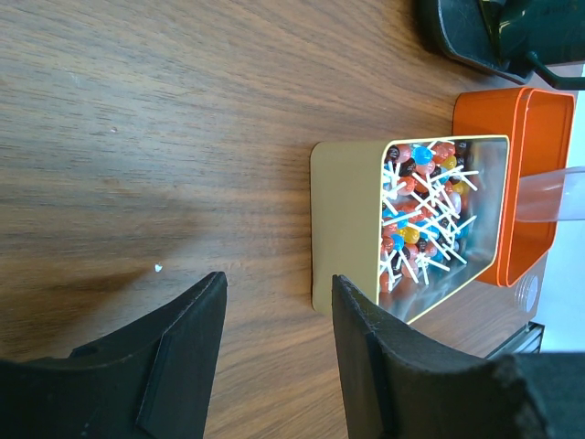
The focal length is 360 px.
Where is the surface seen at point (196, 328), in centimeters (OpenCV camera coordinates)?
(-2.9, 3.0, 10.0)

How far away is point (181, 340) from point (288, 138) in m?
0.136

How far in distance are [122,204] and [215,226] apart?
44 mm

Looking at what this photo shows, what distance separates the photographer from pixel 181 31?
0.149m

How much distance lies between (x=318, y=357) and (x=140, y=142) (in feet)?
0.597

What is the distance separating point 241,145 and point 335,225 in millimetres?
70

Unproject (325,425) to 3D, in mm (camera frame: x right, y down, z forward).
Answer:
(21, 155, 269)

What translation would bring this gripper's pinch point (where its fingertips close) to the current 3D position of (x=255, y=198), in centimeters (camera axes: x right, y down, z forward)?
(-1.5, -3.7, 4.1)

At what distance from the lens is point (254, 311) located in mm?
202

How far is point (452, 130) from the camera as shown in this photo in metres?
0.332

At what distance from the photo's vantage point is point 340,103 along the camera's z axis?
0.731 ft

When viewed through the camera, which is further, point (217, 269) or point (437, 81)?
point (437, 81)

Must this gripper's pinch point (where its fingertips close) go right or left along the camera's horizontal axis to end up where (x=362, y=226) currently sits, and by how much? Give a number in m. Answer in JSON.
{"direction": "right", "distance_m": 0.042}

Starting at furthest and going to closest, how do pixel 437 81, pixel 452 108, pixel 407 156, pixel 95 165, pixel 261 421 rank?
pixel 452 108, pixel 437 81, pixel 407 156, pixel 261 421, pixel 95 165

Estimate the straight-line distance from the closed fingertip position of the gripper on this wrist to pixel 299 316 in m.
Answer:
0.088

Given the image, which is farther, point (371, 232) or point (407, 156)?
point (407, 156)

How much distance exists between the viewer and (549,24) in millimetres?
327

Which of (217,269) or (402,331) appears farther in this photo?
(217,269)

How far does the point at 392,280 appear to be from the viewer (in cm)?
26.9

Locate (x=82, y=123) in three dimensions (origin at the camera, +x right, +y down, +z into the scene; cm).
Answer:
(-7.9, -3.6, 13.0)

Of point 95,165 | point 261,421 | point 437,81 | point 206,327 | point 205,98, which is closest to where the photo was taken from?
point 206,327

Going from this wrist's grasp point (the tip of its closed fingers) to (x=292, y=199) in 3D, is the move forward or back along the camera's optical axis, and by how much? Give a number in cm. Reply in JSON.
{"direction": "forward", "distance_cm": 6.0}

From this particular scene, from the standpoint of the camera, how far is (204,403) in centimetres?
11.1

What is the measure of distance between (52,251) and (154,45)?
0.089 m

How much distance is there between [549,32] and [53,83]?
40.2 cm

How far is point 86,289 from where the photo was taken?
0.139 meters

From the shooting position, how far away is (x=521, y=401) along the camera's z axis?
0.106 ft
